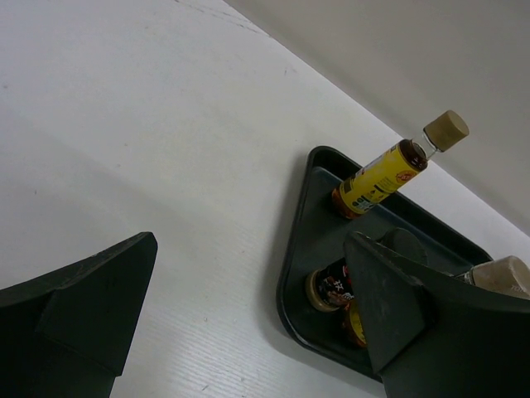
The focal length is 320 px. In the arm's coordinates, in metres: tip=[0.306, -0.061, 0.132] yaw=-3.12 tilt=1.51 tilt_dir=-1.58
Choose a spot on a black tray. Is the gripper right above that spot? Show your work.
Black tray: pixel (319, 231)
Spot straight below the gripper: (167, 310)
Offset right in the image ≈ 0.147 m
Offset up in the image ≈ 0.107 m
Image right, in the arm's axes = (cos(yaw), sin(yaw)) = (cos(-3.12), sin(-3.12)) = (-1.000, -0.022)
Image up, in the arm's axes = (-sin(yaw), cos(yaw)) = (0.022, -1.000)
Move = offset right × image right + offset up × image up = 0.147 × (-1.000, -0.022) + 0.107 × (0.022, -1.000) = (-0.145, -0.110) m
New position = tip + move = (0.306, -0.061) + (-0.145, -0.110) = (0.161, -0.171) m
Distance to move = √((-0.145)² + (-0.110)²) = 0.182 m
Lined up (within 0.02 m)? 0.182 ≥ 0.02, so no
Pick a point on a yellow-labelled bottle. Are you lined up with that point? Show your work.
Yellow-labelled bottle: pixel (385, 174)
Spot straight below the gripper: (167, 310)
Offset right in the image ≈ 0.172 m
Offset up in the image ≈ 0.139 m
Image right, in the arm's axes = (cos(yaw), sin(yaw)) = (cos(-3.12), sin(-3.12)) = (-1.000, -0.022)
Image up, in the arm's axes = (-sin(yaw), cos(yaw)) = (0.022, -1.000)
Move = offset right × image right + offset up × image up = 0.172 × (-1.000, -0.022) + 0.139 × (0.022, -1.000) = (-0.169, -0.143) m
New position = tip + move = (0.306, -0.061) + (-0.169, -0.143) = (0.137, -0.204) m
Distance to move = √((-0.169)² + (-0.143)²) = 0.221 m
Lined up (within 0.02 m)? 0.221 ≥ 0.02, so no
